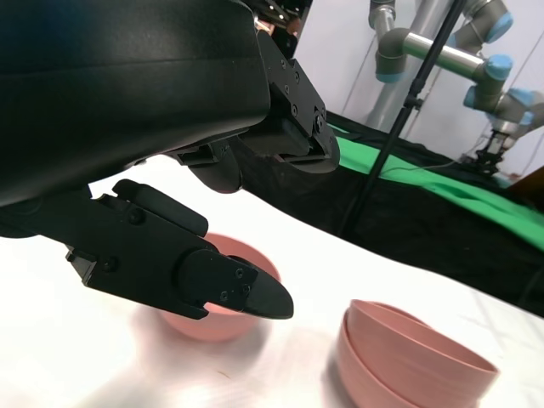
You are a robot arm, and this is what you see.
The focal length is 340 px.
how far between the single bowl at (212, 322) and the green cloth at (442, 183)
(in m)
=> approx. 0.753 metres
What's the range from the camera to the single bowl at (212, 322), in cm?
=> approx. 24.8 centimetres
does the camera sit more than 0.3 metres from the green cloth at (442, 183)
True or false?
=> true
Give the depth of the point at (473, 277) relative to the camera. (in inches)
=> approx. 32.7 inches
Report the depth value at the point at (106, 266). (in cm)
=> approx. 8.4 centimetres
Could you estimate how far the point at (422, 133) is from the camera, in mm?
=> approx. 2034 millimetres
